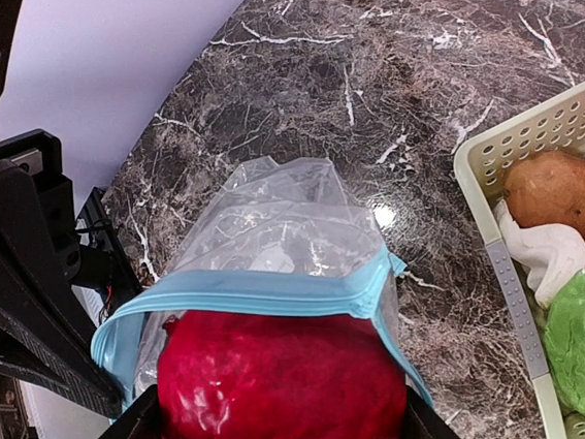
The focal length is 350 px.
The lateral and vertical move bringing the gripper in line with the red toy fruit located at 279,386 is 0 cm to the left and 3 cm up.
